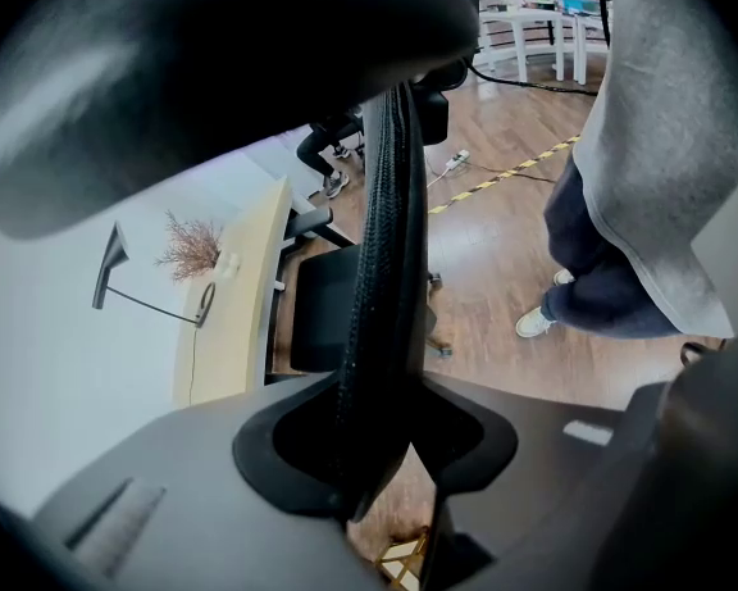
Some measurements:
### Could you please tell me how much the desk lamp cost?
The photo doesn't show what the lamp cost, so I can't tell.

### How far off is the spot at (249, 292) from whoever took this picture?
50.1 cm or so.

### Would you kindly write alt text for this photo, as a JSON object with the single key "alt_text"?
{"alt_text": "Wide-angle view past dark gripper parts of a room with a wooden floor, a desk, a chair and people standing or sitting nearby"}

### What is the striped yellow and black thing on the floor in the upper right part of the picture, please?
A strip of hazard tape

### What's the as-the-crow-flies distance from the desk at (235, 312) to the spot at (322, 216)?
Straight line: 41.6 cm.

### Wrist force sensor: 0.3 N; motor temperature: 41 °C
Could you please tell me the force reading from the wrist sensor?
0.3 N

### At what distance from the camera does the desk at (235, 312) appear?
The desk at (235, 312) sits about 52.0 cm away.

